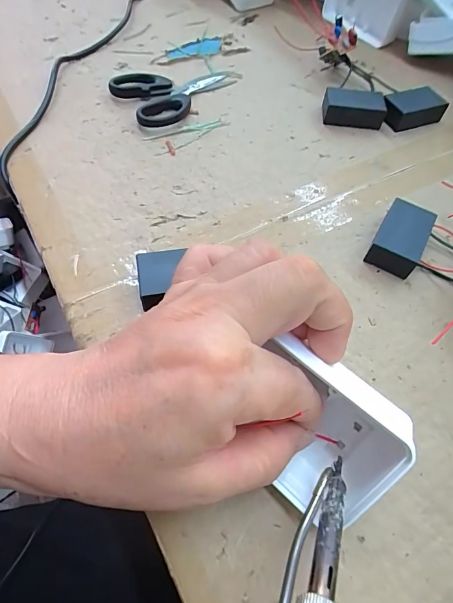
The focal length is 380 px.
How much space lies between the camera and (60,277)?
0.732 feet

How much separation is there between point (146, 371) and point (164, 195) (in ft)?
0.581

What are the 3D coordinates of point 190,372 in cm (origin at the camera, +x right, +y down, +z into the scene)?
(-1.1, 2.1, 11.2)

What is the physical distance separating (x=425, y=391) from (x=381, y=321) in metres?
0.044

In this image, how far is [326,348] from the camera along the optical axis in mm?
148

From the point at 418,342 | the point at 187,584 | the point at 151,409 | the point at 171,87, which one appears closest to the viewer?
the point at 151,409

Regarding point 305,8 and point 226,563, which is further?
point 305,8

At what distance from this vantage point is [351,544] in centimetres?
16.1

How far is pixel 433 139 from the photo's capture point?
31.9 centimetres

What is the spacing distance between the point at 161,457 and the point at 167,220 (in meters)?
0.173

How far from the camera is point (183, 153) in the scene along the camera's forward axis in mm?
290

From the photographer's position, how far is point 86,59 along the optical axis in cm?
35.1

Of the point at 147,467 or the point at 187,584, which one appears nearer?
the point at 147,467

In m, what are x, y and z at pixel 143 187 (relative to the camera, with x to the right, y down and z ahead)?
(-0.059, -0.081, 0.268)

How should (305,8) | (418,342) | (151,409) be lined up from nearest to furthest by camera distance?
1. (151,409)
2. (418,342)
3. (305,8)

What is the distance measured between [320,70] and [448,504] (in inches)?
14.91

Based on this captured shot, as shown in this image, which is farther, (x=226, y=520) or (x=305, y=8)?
(x=305, y=8)

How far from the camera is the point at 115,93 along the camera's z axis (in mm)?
320

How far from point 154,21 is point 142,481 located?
1.519 feet

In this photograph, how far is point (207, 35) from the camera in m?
0.399

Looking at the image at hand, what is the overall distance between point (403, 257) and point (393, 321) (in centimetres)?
4.0

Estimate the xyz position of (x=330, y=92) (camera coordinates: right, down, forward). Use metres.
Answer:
(0.088, -0.178, 0.320)

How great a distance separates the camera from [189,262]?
0.163 m
